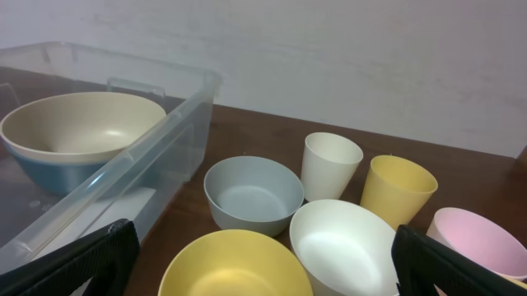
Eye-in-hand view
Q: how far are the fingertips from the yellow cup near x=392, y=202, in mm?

258

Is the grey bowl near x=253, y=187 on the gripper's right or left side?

left

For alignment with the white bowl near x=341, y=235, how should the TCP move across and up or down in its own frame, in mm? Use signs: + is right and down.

(95, 158)

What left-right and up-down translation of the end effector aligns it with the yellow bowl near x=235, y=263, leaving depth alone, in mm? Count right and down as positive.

(-26, 142)

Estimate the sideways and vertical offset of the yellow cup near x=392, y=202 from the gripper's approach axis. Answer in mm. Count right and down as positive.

(149, 113)

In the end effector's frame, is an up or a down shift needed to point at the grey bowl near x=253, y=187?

down

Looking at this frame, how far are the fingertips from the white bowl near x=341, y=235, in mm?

254

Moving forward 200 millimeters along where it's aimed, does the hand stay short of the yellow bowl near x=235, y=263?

No.

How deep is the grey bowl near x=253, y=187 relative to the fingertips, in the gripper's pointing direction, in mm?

250

